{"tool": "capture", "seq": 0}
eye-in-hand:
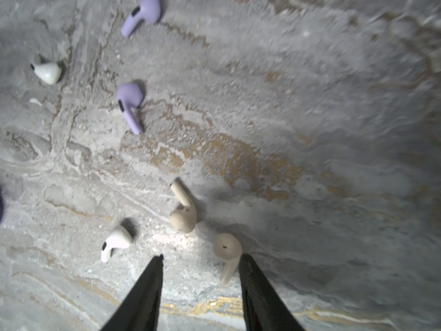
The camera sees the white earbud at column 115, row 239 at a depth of 121 millimetres.
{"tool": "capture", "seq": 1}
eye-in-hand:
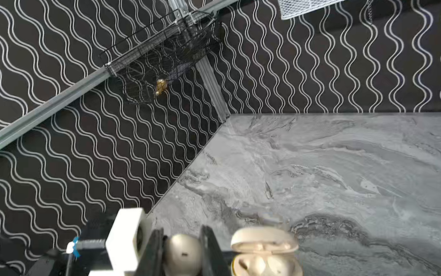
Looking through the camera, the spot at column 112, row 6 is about 557 millimetres away.
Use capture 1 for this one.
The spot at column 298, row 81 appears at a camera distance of 717 millimetres.
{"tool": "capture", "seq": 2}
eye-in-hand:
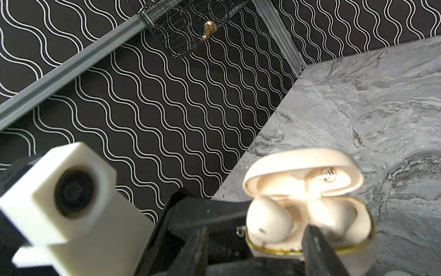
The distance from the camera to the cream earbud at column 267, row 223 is 105 millimetres.
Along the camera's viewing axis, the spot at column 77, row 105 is 543 millimetres out.
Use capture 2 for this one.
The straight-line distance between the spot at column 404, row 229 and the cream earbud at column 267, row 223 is 297 millimetres.
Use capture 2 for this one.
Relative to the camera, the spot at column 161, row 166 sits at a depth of 638 millimetres.
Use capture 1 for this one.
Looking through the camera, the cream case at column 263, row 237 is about 187 millimetres away.
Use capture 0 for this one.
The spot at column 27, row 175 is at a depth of 144 millimetres.
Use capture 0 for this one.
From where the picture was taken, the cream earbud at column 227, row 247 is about 118 millimetres away.
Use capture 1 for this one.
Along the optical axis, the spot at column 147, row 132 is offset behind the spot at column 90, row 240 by 535 millimetres.
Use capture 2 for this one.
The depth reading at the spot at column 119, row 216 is 160 millimetres.
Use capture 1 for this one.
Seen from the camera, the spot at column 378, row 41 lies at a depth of 561 millimetres.
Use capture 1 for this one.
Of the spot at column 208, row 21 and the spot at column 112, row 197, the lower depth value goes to the spot at column 112, row 197.
